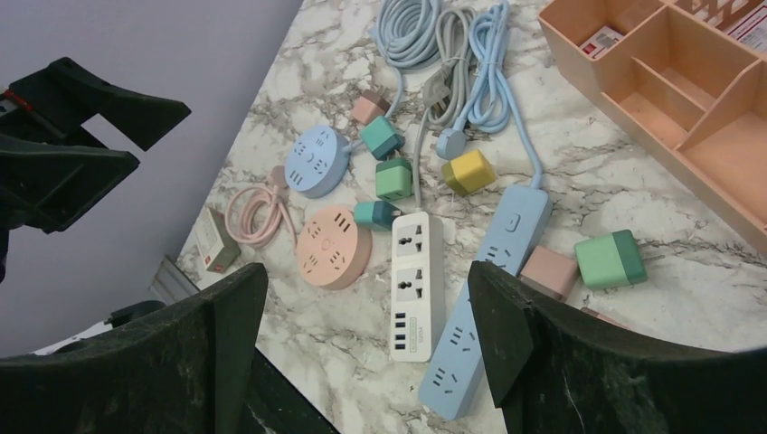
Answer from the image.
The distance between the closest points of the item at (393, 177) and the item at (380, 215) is 1.4 cm.
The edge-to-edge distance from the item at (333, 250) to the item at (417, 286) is 5.3 cm.
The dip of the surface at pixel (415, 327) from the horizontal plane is 1°.
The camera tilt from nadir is 41°.
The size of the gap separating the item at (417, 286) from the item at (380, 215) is 1.7 cm.
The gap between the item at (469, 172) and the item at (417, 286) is 3.7 cm.
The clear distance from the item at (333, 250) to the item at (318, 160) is 4.4 cm.
